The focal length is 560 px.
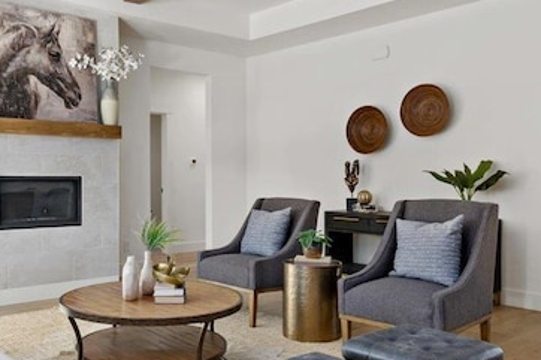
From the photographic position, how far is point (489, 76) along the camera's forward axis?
5.31 meters

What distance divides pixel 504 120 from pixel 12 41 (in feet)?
14.3

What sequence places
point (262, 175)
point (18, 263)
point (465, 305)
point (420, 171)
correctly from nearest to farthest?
point (465, 305), point (18, 263), point (420, 171), point (262, 175)

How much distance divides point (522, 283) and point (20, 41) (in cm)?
480

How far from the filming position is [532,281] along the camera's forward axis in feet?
16.4

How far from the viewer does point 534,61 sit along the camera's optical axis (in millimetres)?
5045

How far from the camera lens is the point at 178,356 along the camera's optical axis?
2.79 meters

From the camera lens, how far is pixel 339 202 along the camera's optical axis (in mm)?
6508

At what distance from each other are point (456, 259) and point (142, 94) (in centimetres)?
420

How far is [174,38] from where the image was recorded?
646cm

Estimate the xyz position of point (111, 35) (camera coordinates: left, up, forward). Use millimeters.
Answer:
(1553, 1413, 5372)

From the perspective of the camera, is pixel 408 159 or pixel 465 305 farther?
pixel 408 159

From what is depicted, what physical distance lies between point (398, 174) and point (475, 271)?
272cm

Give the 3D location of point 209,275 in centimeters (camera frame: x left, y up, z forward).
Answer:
(47, -74, 434)

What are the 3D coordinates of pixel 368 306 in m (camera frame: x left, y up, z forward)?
(-0.56, -0.74, 3.36)

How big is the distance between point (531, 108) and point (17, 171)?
4441mm

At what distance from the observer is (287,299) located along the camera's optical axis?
12.3 ft

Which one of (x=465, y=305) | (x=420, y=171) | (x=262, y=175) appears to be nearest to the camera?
(x=465, y=305)

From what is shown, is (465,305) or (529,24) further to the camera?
(529,24)

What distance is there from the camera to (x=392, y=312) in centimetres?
324

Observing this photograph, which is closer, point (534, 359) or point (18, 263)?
point (534, 359)

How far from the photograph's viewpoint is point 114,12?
5.38 m

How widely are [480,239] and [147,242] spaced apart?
6.24 ft
